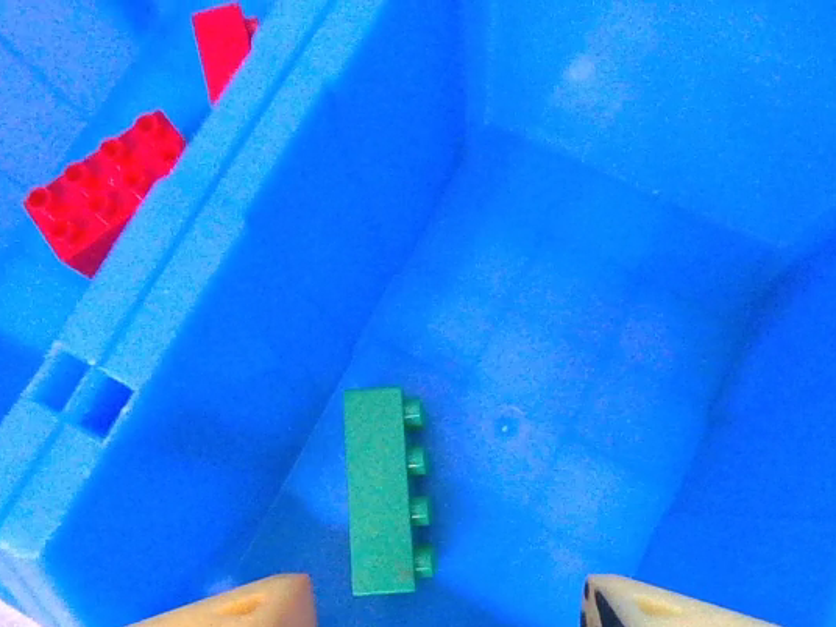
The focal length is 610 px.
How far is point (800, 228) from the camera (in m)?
0.210
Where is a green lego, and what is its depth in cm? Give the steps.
Position in the image: (387, 560)
Edges: (384, 388), (393, 592)
Apparent span = √((393 - 384)² + (592 - 388)²) = 204 px
Real span ≈ 6.3 cm
Depth = focal length × real span / apparent span = 610 × 6.3 / 204 = 18.8 cm
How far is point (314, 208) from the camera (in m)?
0.153
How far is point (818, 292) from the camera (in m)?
0.178
